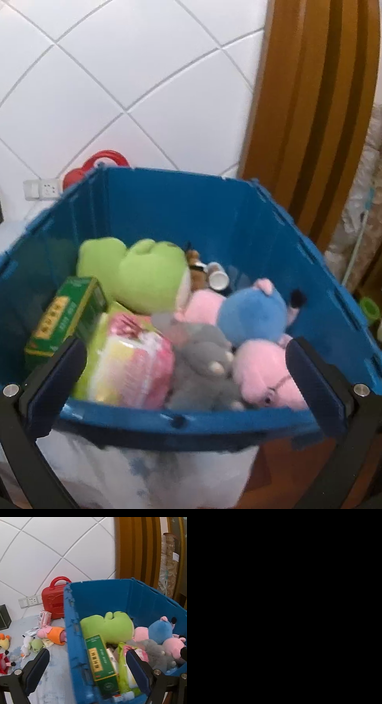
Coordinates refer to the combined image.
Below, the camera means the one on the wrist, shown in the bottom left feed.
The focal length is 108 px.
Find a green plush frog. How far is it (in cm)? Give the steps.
Position in the image: (110, 624)
Edge pixels: (104, 614), (110, 643)
Size in the image = sqrt((110 - 104)^2 + (643 - 614)^2) = 30 px
Actual size ≈ 11.3 cm
Depth = focal length * actual size / size in the image = 108 * 11.3 / 30 = 40.7 cm
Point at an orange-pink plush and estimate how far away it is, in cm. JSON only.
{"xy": [52, 634], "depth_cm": 54.5}
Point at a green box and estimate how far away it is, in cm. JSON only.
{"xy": [101, 663], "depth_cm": 25.3}
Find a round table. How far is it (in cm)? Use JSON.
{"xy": [56, 698], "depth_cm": 33.5}
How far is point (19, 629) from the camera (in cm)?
70.4
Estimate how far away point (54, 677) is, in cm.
41.9
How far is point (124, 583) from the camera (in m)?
0.599
